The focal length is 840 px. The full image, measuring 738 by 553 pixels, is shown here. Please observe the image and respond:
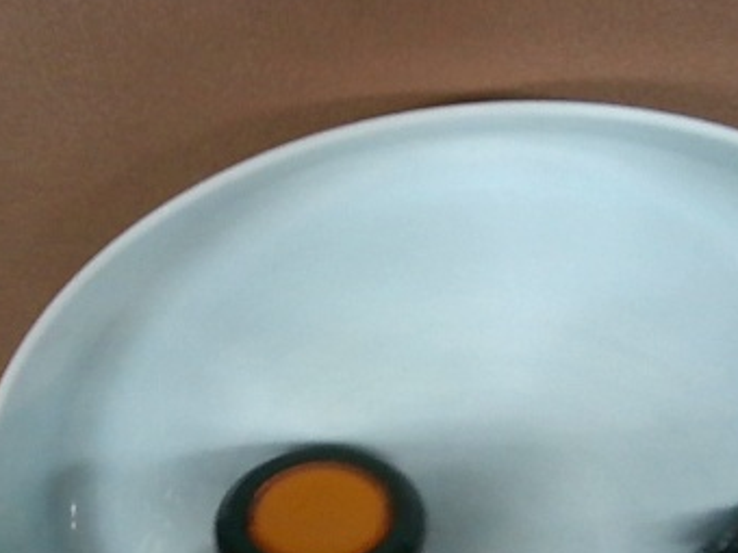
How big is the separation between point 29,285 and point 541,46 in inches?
3.56

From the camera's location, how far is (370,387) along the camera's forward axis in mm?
145

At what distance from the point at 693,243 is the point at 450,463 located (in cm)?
5.6

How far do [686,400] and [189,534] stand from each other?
0.314 feet

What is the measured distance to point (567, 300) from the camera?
5.37 inches

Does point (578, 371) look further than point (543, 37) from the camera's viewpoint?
Yes

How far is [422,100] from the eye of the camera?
12.5 centimetres

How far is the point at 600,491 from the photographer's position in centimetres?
15.3

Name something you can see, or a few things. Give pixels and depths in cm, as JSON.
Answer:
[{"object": "plate", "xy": [515, 302], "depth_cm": 13.7}]

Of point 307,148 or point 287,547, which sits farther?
point 287,547

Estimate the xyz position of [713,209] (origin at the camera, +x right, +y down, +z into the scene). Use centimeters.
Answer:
(5.1, -1.0, 12.7)

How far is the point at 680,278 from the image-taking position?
134mm

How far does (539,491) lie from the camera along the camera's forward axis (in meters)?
0.153

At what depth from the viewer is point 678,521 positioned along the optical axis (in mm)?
154

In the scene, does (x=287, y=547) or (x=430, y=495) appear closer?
(x=287, y=547)

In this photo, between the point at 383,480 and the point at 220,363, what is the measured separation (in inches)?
1.35

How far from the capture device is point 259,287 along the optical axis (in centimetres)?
13.7

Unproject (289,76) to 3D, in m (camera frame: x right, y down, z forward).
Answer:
(-0.012, -0.029, 0.124)
